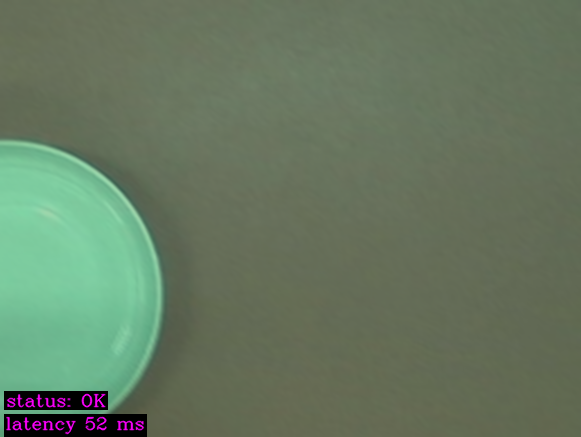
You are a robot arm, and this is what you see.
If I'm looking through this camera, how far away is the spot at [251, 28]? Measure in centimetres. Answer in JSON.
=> {"estimate_cm": 58.0}
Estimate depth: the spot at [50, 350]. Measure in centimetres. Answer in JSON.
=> {"estimate_cm": 55.9}
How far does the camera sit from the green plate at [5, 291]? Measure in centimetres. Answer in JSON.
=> {"estimate_cm": 55.4}
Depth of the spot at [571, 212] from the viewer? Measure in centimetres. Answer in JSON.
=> {"estimate_cm": 61.8}
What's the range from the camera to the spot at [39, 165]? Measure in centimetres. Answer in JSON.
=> {"estimate_cm": 54.9}
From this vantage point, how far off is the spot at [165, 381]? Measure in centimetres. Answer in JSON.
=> {"estimate_cm": 57.7}
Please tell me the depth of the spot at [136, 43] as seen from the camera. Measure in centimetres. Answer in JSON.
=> {"estimate_cm": 56.8}
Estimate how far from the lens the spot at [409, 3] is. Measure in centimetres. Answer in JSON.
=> {"estimate_cm": 59.6}
